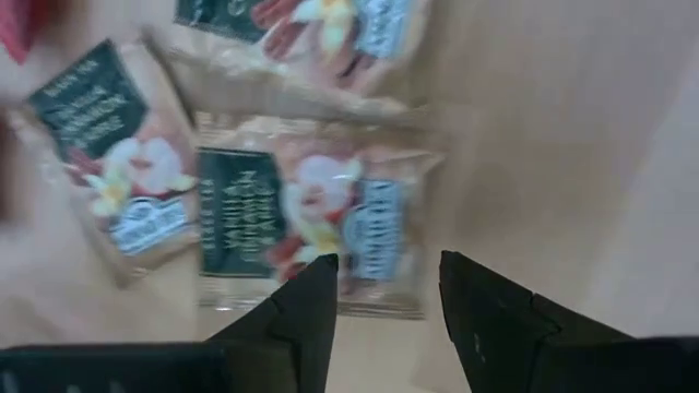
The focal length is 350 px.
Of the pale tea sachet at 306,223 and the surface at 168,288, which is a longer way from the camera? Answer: surface at 168,288
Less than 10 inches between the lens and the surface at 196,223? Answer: Yes
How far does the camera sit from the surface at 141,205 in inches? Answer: 5.2
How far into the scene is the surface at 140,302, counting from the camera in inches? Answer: 6.1
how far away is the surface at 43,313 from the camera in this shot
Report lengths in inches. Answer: 6.7
